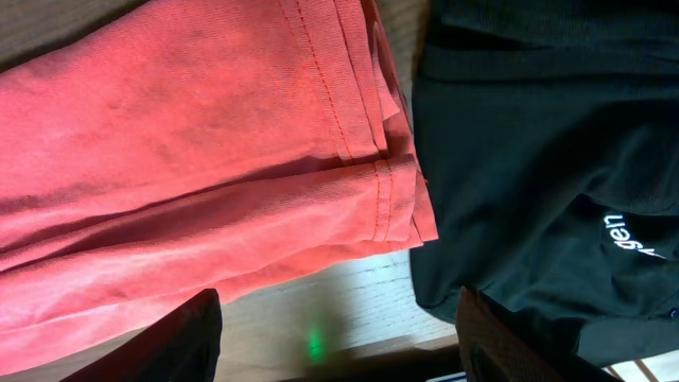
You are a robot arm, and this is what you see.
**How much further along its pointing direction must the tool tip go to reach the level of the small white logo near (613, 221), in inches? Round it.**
Close to 4 inches.

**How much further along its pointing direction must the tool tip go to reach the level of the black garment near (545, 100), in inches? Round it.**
Close to 3 inches.

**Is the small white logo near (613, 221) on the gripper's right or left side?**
That's right.

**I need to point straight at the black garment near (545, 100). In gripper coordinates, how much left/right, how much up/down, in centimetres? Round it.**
The in-plane displacement from the gripper axis to the black garment near (545, 100) amounts to 9 centimetres right and 4 centimetres up.

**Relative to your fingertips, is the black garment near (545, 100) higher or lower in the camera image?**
The black garment near (545, 100) is higher in the camera image.

